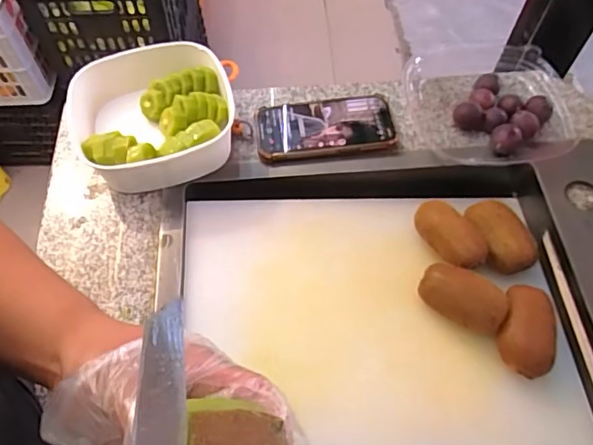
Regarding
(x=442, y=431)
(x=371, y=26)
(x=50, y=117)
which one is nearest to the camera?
(x=442, y=431)

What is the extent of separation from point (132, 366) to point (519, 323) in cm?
34.7

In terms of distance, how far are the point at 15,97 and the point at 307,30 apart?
1.07m

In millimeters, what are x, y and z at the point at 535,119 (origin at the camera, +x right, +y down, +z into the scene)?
(248, -107, 541)

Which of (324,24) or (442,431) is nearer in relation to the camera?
(442,431)

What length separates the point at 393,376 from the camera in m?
0.47

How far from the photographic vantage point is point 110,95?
24.42 inches

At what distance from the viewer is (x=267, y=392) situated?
285 mm

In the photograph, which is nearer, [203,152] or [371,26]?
[203,152]

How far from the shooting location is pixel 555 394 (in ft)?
1.51

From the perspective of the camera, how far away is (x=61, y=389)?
262mm

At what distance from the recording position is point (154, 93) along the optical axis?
23.05 inches

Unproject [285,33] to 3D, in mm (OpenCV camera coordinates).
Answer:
(-46, -739, 1987)

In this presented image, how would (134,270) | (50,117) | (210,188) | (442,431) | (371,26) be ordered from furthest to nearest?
(371,26), (50,117), (210,188), (134,270), (442,431)

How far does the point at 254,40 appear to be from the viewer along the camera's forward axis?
2.02 meters

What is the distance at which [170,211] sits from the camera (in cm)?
54.2

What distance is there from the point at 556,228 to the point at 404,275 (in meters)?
0.15

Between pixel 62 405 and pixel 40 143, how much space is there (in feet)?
4.96

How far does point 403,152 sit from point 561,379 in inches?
10.51

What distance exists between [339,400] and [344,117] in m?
0.30

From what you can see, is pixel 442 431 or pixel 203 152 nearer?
pixel 442 431

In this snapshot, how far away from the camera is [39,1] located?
1188 mm

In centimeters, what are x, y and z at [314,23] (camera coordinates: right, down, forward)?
(6.6, -75.9, 194.2)
